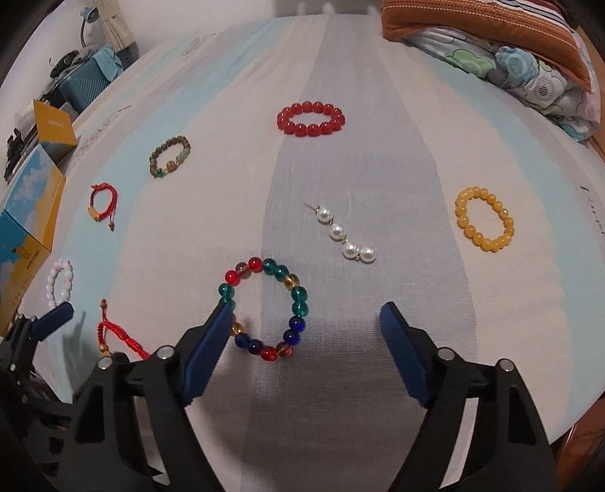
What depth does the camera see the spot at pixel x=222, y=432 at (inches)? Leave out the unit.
4.1
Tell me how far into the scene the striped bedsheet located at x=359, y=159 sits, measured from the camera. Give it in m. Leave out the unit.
0.198
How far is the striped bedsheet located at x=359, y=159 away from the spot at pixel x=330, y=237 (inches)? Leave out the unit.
3.4
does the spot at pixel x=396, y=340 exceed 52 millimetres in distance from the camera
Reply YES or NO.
YES
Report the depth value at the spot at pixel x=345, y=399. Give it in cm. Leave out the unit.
11.4
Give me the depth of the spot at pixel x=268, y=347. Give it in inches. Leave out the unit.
5.1
